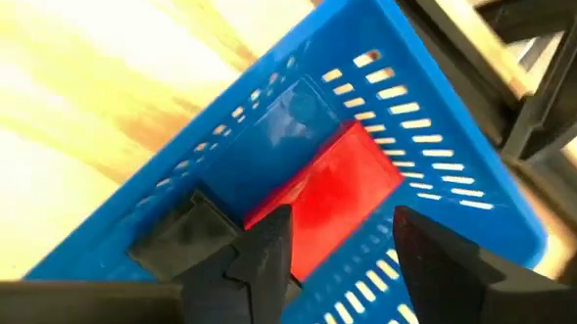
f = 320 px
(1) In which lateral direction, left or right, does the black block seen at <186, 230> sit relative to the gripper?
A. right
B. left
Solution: B
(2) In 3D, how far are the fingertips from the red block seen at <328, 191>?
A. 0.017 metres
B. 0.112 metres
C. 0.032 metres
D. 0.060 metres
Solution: C
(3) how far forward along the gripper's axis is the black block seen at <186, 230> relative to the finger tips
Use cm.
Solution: 0.9 centimetres.
